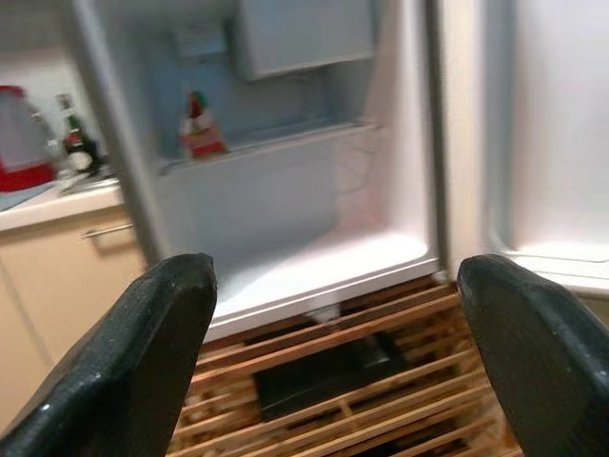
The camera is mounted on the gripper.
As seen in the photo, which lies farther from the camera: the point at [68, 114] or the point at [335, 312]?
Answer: point at [68, 114]
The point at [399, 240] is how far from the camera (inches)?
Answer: 25.1
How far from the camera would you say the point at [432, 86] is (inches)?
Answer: 19.0
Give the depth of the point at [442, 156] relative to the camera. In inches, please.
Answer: 19.5
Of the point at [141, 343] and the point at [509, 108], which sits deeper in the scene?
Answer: point at [509, 108]
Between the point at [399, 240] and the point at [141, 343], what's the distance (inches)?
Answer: 23.7
